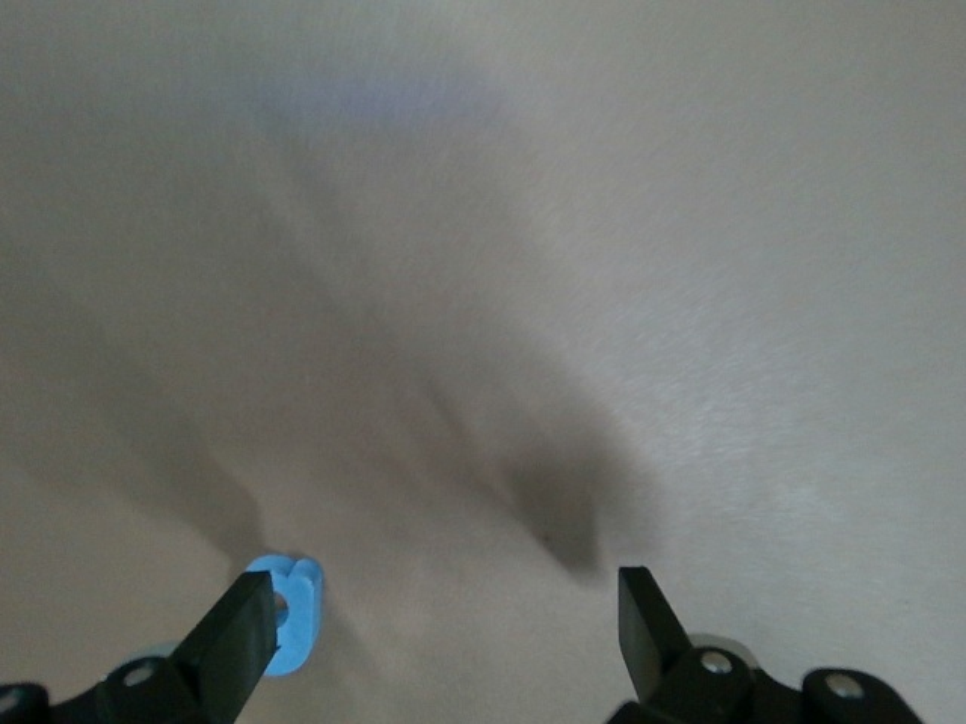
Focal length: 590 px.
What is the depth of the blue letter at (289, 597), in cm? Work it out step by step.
True size ≈ 3.1 cm
Edges: (282, 555), (301, 666)
Size in pixels = √((301 − 282)² + (666 − 555)²) = 113 px
Distance = focal length × true size / size in pixels = 590 × 3.1 / 113 = 16.2 cm
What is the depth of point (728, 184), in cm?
14.3
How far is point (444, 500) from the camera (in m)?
0.159
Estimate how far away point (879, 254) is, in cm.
14.6
